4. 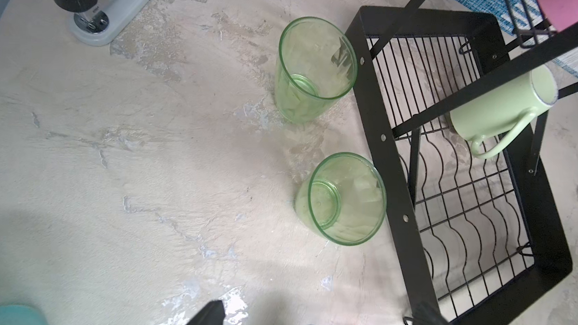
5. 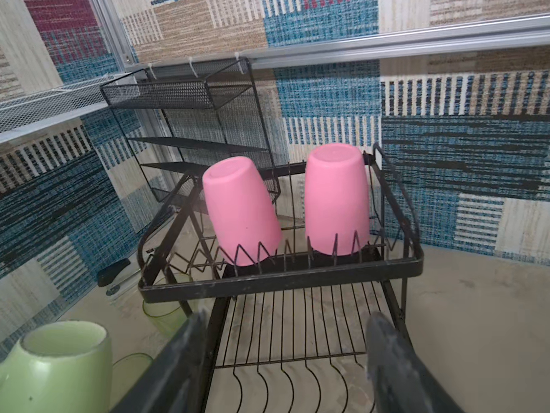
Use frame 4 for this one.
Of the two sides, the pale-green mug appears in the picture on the right.
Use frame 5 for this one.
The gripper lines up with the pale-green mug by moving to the left.
